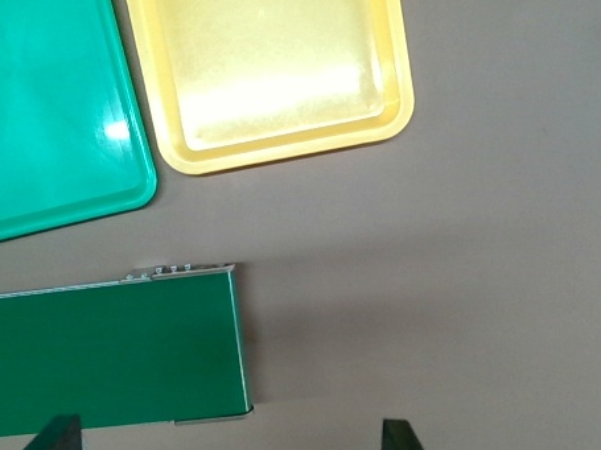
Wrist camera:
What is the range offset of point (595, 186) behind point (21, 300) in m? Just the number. 0.08
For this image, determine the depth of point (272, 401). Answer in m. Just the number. 0.59
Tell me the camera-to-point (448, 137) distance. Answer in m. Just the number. 0.56
